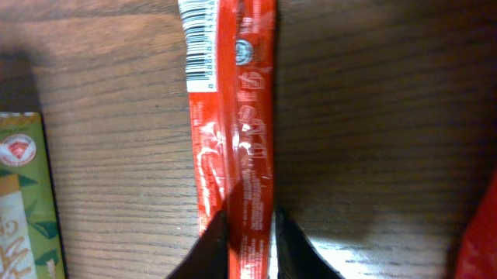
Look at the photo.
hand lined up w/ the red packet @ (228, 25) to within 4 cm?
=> no
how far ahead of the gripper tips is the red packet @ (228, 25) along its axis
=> 1.7 cm ahead.
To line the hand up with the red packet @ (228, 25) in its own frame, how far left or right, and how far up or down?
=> The gripper should go 0.6 cm left and 7.0 cm up.
